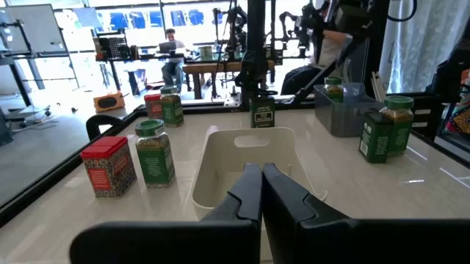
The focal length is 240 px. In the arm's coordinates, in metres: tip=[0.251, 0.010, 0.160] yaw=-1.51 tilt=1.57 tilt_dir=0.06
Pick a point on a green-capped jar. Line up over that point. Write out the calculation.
Green-capped jar: at (155, 150)
Going straight down, the gripper lands: below the picture
Error right in the picture ≈ -0.147 m
Error up in the picture ≈ 0.248 m
Picture right, in the arm's axes = (cos(yaw), sin(yaw)) = (cos(-1.51), sin(-1.51)) = (0.061, -0.998)
Picture up, in the arm's axes = (-sin(yaw), cos(yaw)) = (0.998, 0.061)
Move = error right × picture right + error up × picture up = -0.147 × (0.061, -0.998) + 0.248 × (0.998, 0.061) = (0.239, 0.162) m
New position = tip + move = (0.251, 0.010) + (0.239, 0.162) = (0.490, 0.172) m
Length of the move = √(0.239² + 0.162²) = 0.289 m
Already lined up (within 0.02 m)? 0.289 ≥ 0.02, so no
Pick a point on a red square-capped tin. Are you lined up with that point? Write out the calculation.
Red square-capped tin: at (109, 166)
Going straight down, the gripper lands: below the picture
Error right in the picture ≈ -0.216 m
Error up in the picture ≈ 0.231 m
Picture right, in the arm's axes = (cos(yaw), sin(yaw)) = (cos(-1.51), sin(-1.51)) = (0.061, -0.998)
Picture up, in the arm's axes = (-sin(yaw), cos(yaw)) = (0.998, 0.061)
Move = error right × picture right + error up × picture up = -0.216 × (0.061, -0.998) + 0.231 × (0.998, 0.061) = (0.217, 0.230) m
New position = tip + move = (0.251, 0.010) + (0.217, 0.230) = (0.468, 0.240) m
Length of the move = √(0.217² + 0.230²) = 0.316 m
Lined up (within 0.02 m)? 0.316 ≥ 0.02, so no
